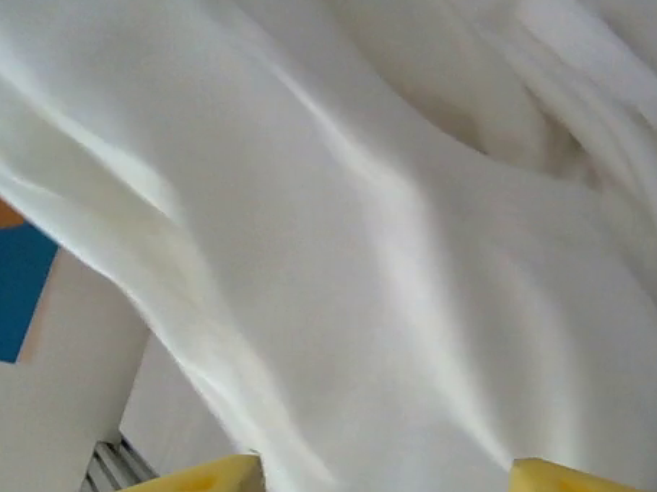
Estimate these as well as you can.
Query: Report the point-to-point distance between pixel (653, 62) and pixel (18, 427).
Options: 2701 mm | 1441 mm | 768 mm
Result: 768 mm
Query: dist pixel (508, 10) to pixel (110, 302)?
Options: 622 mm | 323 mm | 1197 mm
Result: 622 mm
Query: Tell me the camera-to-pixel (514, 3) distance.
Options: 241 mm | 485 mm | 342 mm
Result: 342 mm
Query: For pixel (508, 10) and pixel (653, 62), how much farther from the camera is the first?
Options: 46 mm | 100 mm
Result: 100 mm
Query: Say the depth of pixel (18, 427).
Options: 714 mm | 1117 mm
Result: 714 mm
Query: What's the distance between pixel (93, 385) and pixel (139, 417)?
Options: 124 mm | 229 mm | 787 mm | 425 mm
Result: 124 mm
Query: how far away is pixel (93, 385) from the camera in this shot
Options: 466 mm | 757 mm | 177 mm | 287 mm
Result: 757 mm
